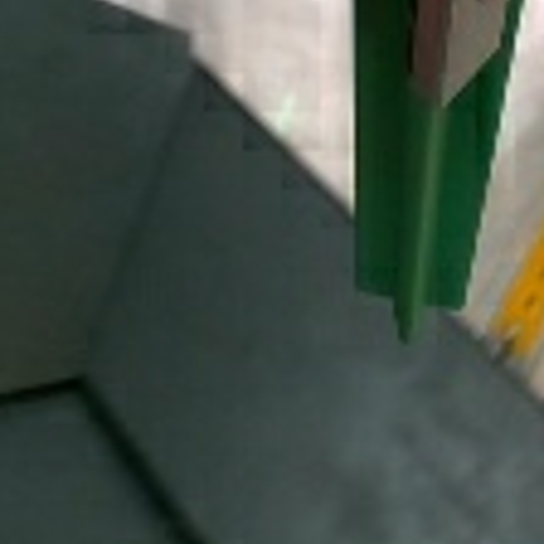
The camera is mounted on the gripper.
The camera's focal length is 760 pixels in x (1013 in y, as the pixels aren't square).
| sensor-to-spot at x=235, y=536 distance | 47.8 cm. |
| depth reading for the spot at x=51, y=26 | 52.2 cm. |
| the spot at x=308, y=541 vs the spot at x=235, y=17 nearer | The spot at x=308, y=541. |
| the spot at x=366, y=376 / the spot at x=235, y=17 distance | 35.4 cm. |
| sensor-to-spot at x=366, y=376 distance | 51.6 cm. |
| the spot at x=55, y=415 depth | 50.5 cm. |
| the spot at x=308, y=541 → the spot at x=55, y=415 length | 17.0 cm. |
